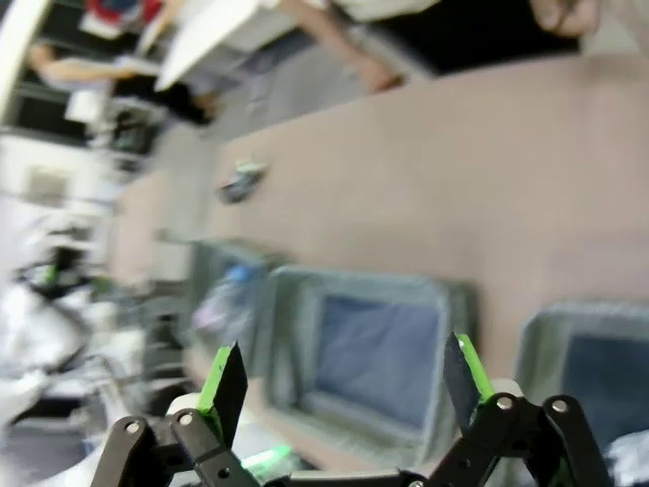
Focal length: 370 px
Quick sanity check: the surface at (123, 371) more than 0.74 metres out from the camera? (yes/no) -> yes
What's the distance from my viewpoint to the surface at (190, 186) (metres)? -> 3.23 metres
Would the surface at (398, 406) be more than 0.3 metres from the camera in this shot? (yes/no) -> yes
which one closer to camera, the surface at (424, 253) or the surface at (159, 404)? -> the surface at (424, 253)
